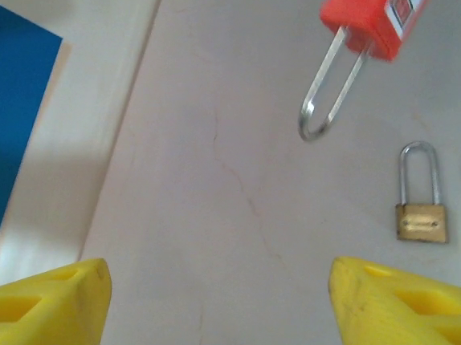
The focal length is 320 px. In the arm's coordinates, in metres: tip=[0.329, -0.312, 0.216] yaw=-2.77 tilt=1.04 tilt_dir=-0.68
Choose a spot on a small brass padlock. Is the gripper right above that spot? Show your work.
Small brass padlock: pixel (421, 221)
Going straight down, the gripper lands at: (391, 281)
Offset right in the image ≈ 0.029 m
Offset up in the image ≈ 0.037 m
Image right, in the arm's axes = (cos(yaw), sin(yaw)) = (cos(-2.77), sin(-2.77)) = (-0.932, -0.363)
Image up, in the arm's axes = (-sin(yaw), cos(yaw)) = (0.363, -0.932)
Move = offset right × image right + offset up × image up = 0.029 × (-0.932, -0.363) + 0.037 × (0.363, -0.932) = (-0.014, -0.045) m
Goal = tip + move = (0.329, -0.312) + (-0.014, -0.045) = (0.315, -0.357) m
Distance to move = √((-0.014)² + (-0.045)²) = 0.047 m
Lined up (within 0.02 m)? 0.047 ≥ 0.02, so no
